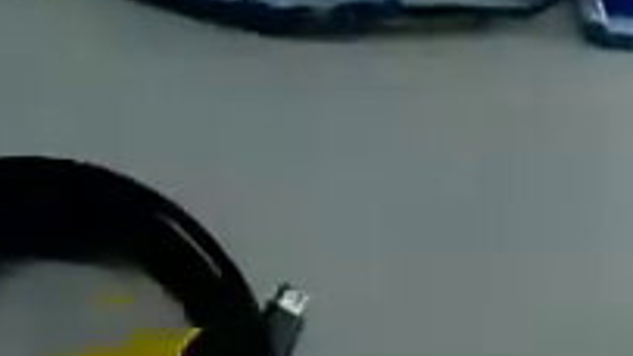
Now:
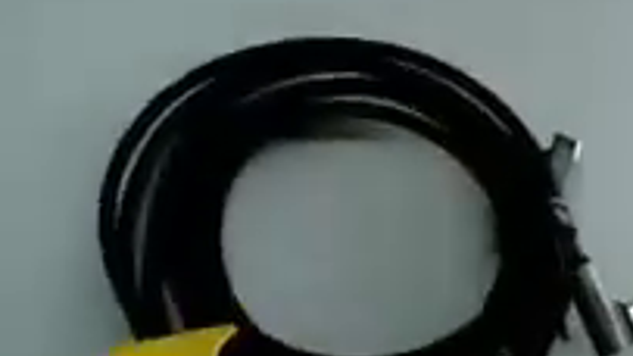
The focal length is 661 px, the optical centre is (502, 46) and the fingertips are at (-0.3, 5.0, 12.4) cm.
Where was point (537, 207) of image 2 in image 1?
out of view
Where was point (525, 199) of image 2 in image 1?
out of view
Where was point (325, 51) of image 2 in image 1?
[48, 174]
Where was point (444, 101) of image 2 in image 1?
[163, 241]
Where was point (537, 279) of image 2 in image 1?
out of view
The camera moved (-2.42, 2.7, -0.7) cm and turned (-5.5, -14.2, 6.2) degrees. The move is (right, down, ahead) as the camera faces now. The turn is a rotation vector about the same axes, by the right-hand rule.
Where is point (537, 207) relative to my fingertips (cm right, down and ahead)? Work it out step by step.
In image 1: out of view, so can't triangulate
Depth ≈ 15.5 cm
Right of the camera = (x − centre x) × depth / focal length = (537 − 502) × 15.5 / 661 = 0.8 cm
Down from the camera = (y − centre y) × depth / focal length = (207 − 46) × 15.5 / 661 = 3.8 cm
From the fingertips = (right, down, depth) − fingertips = (0.8, 3.8, 15.5) − (-0.3, 5.0, 12.4) = (1.1, -1.2, 3.1) cm
If I closed now, would that point be between the fingertips? no
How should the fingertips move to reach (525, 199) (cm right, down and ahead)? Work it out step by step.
In image 1: out of view, so can't triangulate
Depth ≈ 15.7 cm
Right of the camera = (x − centre x) × depth / focal length = (525 − 502) × 15.7 / 661 = 0.5 cm
Down from the camera = (y − centre y) × depth / focal length = (199 − 46) × 15.7 / 661 = 3.6 cm
From the fingertips = (right, down, depth) − fingertips = (0.5, 3.6, 15.7) − (-0.3, 5.0, 12.4) = (0.8, -1.4, 3.3) cm
If I closed now, would that point be between the fingertips? no
